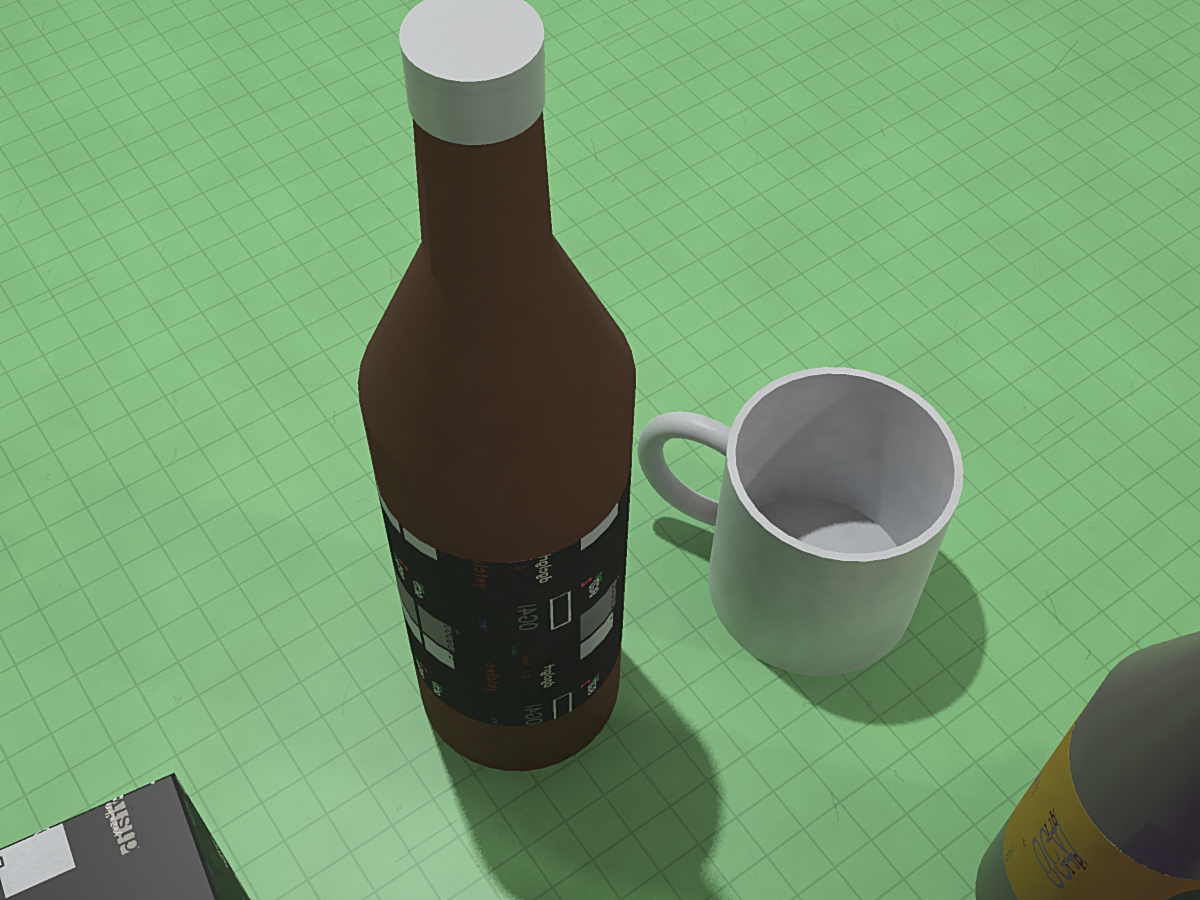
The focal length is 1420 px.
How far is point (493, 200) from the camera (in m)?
0.313
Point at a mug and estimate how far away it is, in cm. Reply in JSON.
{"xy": [824, 493], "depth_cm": 58.0}
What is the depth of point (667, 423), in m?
0.521
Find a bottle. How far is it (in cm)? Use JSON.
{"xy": [499, 412], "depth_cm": 35.3}
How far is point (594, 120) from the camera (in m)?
0.718
